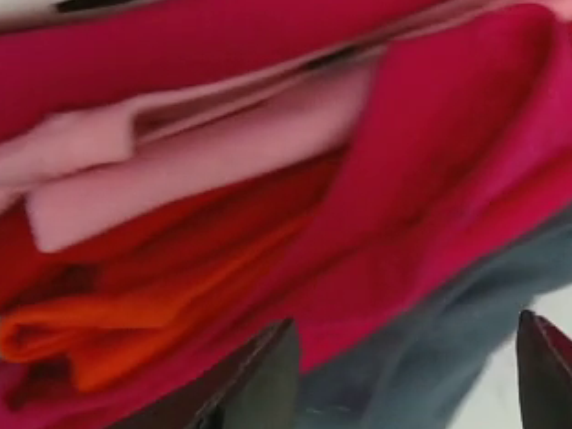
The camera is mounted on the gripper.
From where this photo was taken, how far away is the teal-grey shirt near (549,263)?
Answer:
10.8 in.
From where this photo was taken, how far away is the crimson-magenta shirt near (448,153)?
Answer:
8.2 in.
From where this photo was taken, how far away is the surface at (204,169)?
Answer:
7.8 in.
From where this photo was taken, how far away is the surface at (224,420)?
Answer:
3.7 in.
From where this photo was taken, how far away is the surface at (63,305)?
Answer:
8.8 in.
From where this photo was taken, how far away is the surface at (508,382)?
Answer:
16.9 in.
